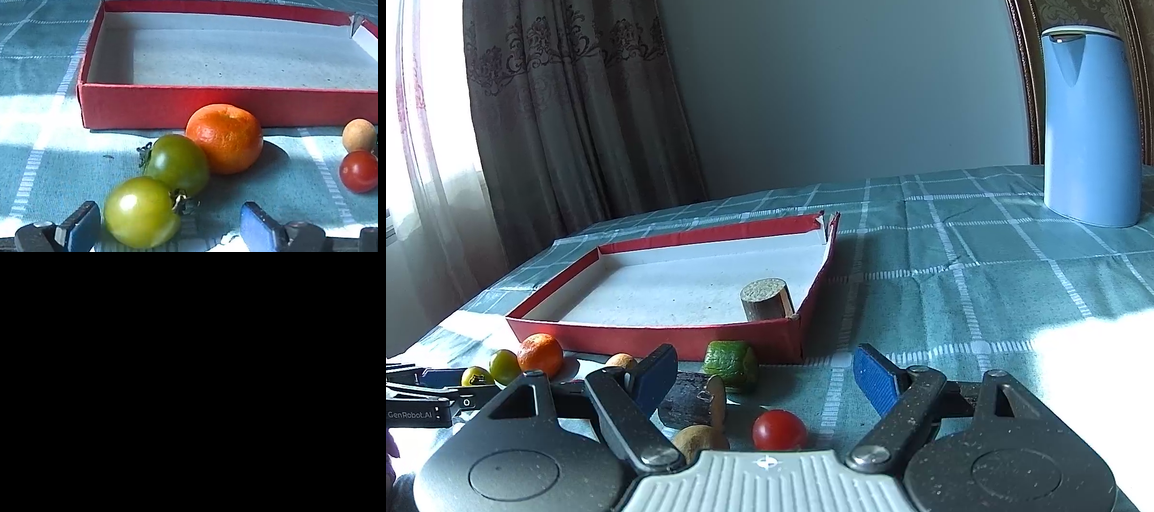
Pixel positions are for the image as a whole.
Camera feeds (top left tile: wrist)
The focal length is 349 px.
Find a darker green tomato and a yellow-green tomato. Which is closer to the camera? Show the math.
Darker green tomato: at (178, 164), depth ~ 16.1 cm
Yellow-green tomato: at (140, 212), depth ~ 13.8 cm
Depths: 13.8 < 16.1
Closer to the camera: yellow-green tomato
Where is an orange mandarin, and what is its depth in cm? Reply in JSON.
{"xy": [224, 137], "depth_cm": 18.2}
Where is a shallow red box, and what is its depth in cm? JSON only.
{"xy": [290, 108], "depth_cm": 22.1}
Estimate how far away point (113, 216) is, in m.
0.142
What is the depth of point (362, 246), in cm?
7.8
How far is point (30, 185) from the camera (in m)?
0.179
